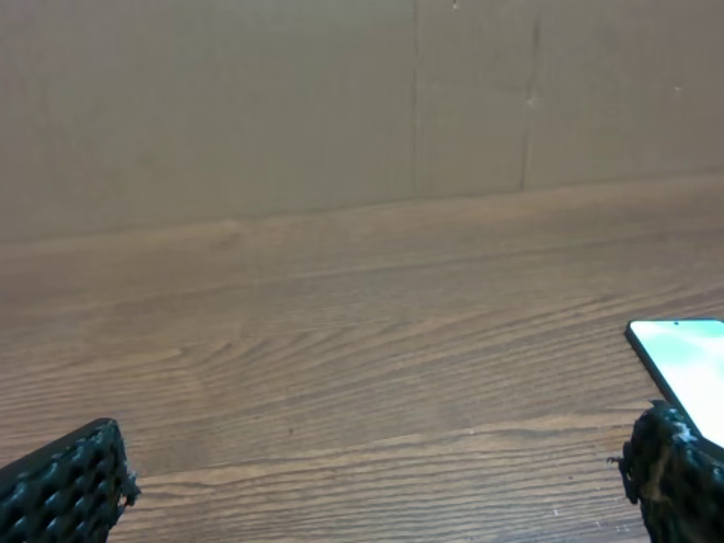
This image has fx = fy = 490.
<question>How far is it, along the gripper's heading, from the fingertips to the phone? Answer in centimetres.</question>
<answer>18.4 cm.</answer>
